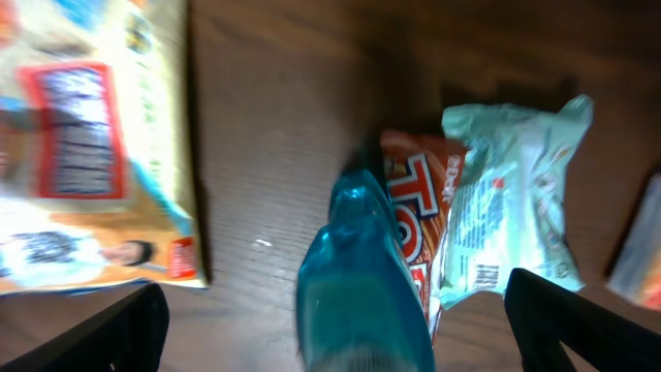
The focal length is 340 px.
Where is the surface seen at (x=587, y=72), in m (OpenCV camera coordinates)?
(0.151, -0.065, 0.192)

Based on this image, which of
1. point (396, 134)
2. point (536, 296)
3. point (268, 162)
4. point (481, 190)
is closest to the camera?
point (536, 296)

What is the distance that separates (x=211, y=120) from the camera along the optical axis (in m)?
0.217

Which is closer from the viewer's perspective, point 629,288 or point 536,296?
point 536,296

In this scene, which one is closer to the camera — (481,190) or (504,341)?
(481,190)

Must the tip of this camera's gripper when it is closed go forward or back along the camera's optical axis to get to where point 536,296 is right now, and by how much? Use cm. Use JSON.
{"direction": "back", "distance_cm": 1.7}

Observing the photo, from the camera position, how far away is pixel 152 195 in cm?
20.2

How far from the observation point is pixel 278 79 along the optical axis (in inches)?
8.22

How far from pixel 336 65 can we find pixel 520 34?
0.353ft

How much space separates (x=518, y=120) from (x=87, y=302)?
318mm

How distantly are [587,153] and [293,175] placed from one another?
18.0 cm

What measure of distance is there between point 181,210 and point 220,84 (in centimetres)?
8.3

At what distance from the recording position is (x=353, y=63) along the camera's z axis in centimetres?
20.3

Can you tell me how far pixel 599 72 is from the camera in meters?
0.192

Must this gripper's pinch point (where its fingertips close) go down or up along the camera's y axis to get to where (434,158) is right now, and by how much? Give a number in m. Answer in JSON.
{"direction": "up", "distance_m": 0.049}

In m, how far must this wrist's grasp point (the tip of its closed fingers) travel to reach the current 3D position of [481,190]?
0.118

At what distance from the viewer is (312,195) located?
220 millimetres

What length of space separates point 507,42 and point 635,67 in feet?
0.238

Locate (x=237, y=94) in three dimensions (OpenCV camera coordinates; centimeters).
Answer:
(-5.7, -5.7, 21.3)

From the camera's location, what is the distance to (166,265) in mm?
205

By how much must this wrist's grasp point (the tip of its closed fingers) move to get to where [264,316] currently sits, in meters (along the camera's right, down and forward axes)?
(-0.044, 0.060, 0.144)

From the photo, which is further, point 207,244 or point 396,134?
point 207,244

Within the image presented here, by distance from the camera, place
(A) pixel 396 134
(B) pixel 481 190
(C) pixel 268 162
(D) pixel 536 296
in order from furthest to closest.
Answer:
(C) pixel 268 162
(A) pixel 396 134
(B) pixel 481 190
(D) pixel 536 296

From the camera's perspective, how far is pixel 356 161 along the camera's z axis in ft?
0.698

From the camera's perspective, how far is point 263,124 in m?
0.214

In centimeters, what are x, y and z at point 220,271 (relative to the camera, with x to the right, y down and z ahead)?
(-7.5, 6.1, 23.6)

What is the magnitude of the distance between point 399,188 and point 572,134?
0.095 metres
